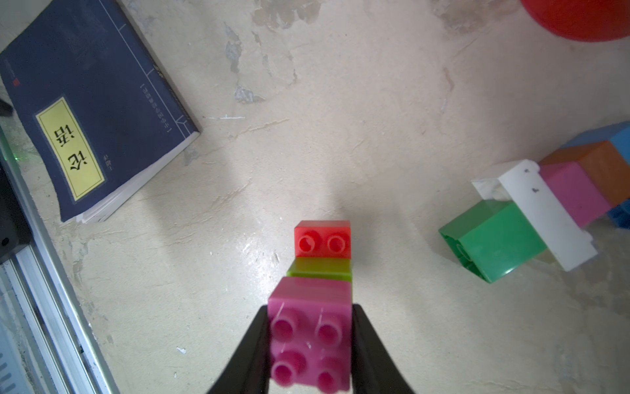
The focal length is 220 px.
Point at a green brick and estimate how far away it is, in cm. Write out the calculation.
Location: (493, 240)
Opposite edges: (460, 261), (524, 217)
Apparent size = sqrt((524 - 460)**2 + (261 - 217)**2) = 78 px
Real size ~ 5.0 cm
Depth = focal length * real size / apparent size = 220 * 5.0 / 78 = 14.1 cm
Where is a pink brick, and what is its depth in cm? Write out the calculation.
Location: (309, 307)
Opposite edges: (271, 334), (350, 335)
Apparent size = sqrt((350 - 271)**2 + (335 - 334)**2) = 79 px
Real size ~ 2.9 cm
Depth = focal length * real size / apparent size = 220 * 2.9 / 79 = 8.1 cm
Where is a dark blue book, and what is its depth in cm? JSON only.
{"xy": [106, 119], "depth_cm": 20.0}
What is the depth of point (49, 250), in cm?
22.7
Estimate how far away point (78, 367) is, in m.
0.222
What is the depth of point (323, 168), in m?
0.183
